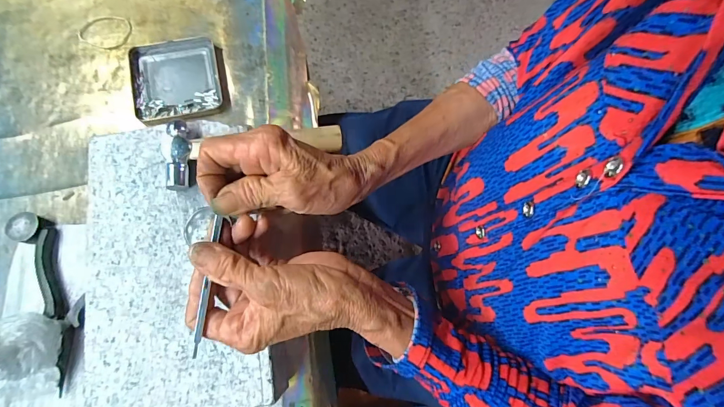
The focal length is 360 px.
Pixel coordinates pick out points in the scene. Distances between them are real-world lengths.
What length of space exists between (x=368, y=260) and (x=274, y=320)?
28.29 inches

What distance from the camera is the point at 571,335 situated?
22.2 centimetres

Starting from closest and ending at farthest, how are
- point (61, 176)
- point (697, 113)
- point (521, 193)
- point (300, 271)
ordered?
point (697, 113) → point (300, 271) → point (521, 193) → point (61, 176)

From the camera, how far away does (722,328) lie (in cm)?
14.2

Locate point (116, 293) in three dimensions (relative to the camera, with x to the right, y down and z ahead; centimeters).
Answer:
(-19.9, 7.3, 29.1)

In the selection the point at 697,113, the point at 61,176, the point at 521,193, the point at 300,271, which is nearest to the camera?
the point at 697,113

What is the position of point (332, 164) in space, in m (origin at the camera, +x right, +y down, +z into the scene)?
(-0.020, -0.026, 0.244)

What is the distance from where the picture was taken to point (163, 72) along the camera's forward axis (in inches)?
17.08

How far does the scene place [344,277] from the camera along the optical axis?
0.751 feet

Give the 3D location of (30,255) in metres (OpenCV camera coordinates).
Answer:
(-0.343, 0.054, 0.371)

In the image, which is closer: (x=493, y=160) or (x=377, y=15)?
(x=493, y=160)

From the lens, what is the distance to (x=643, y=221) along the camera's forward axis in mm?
169

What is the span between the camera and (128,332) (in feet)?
0.93

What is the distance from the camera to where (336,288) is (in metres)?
0.22

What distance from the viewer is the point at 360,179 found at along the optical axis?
0.26m

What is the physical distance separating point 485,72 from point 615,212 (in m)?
0.18

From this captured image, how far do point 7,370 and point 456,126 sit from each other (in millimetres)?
427

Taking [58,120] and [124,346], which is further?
[58,120]

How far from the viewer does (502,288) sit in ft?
0.88

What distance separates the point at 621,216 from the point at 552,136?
0.239 feet

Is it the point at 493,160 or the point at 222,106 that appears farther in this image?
the point at 222,106

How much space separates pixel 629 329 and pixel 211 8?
0.53 m

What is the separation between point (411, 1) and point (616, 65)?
3.612 feet
